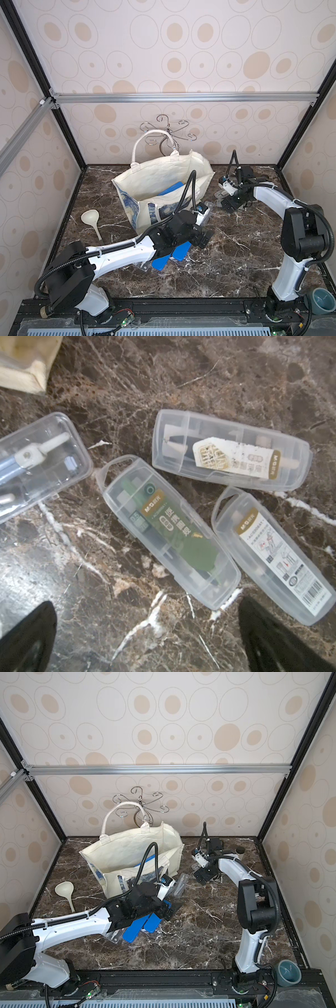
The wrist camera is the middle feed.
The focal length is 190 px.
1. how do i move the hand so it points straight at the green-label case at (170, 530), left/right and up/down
1.7 cm to the right, then 0.4 cm up
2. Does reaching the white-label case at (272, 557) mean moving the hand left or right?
Right
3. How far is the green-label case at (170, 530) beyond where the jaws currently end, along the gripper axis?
5.7 cm
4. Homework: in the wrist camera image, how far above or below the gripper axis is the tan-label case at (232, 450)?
5.3 cm up
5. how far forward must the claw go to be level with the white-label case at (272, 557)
5.9 cm
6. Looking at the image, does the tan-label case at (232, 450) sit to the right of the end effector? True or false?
True
